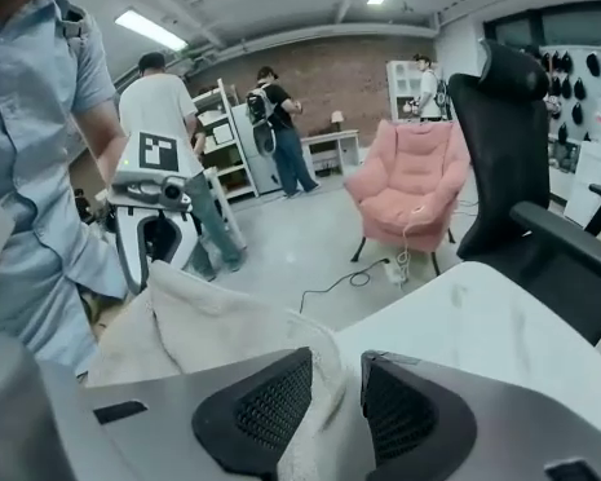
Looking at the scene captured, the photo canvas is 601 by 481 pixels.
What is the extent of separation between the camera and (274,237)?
2015 mm

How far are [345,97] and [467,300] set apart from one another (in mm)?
3943

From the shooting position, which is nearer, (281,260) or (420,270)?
(420,270)

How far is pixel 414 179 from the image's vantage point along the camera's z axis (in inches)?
43.24

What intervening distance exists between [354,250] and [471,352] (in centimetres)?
139.3

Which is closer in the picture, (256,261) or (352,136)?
(256,261)

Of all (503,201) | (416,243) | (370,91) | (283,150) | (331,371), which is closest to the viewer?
(331,371)

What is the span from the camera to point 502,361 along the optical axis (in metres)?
0.078

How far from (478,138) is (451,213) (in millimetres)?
547

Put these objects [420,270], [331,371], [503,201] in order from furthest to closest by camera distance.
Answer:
[420,270]
[503,201]
[331,371]

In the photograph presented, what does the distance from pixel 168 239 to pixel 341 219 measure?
71.65 inches

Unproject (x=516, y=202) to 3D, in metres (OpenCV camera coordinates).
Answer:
(0.666, -0.141, 0.389)

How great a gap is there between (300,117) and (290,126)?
110.5 cm

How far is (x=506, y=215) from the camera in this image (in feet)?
1.307

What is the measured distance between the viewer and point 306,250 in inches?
65.46

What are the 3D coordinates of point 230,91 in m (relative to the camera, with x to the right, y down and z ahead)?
(-1.209, -2.415, 2.803)

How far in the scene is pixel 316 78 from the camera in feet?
9.526

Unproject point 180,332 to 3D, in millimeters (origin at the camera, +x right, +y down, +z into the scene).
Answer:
(-105, 76, 149)

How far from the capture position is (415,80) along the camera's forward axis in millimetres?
2611

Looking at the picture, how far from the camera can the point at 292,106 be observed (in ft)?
6.965

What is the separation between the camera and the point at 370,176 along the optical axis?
113.2 cm

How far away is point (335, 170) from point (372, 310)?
3.142m

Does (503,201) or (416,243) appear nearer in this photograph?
(503,201)
